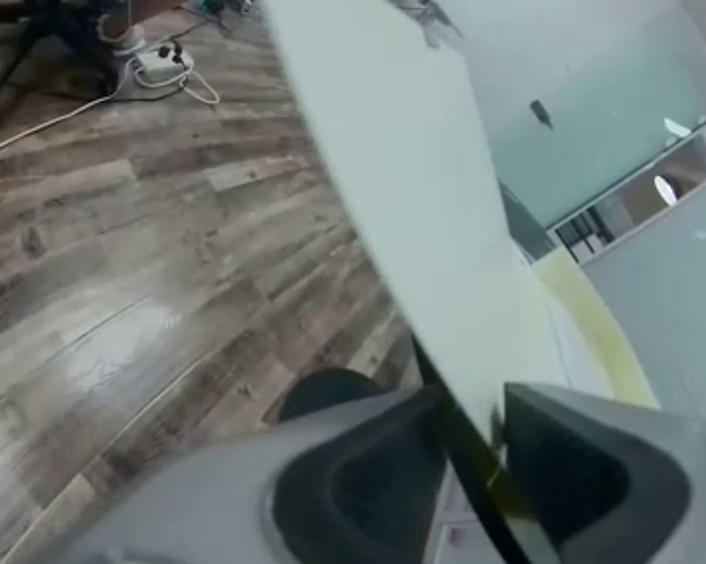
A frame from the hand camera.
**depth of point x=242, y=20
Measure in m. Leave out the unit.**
1.4

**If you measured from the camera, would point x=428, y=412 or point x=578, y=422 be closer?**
point x=578, y=422

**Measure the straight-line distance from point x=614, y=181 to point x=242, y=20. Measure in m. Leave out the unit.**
2.6

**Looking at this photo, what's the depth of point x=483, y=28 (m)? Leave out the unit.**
1.5

